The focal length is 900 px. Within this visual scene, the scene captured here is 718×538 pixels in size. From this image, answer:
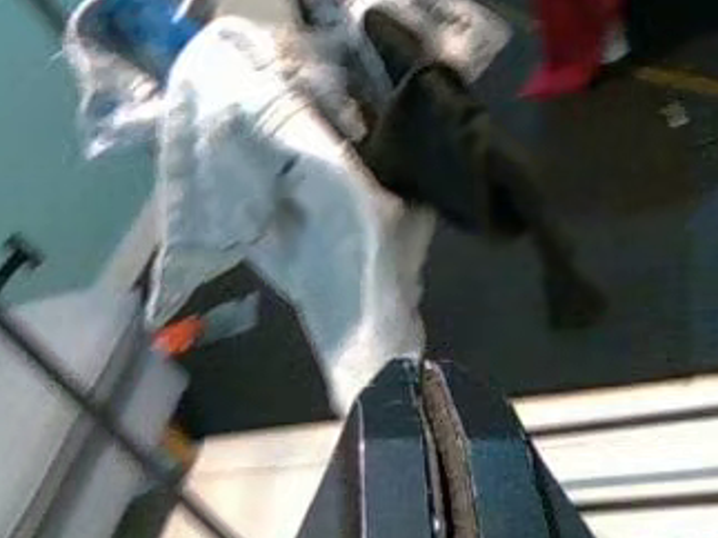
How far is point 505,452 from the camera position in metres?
0.084

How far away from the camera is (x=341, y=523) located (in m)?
0.076

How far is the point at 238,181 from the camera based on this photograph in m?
0.415

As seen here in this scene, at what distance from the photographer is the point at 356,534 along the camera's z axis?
7.4cm

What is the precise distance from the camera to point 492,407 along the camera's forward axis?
0.295ft

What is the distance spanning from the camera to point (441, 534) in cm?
7.5

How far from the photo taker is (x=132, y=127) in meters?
0.542

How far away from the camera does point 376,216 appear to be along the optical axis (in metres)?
0.368

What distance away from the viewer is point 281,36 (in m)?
0.405
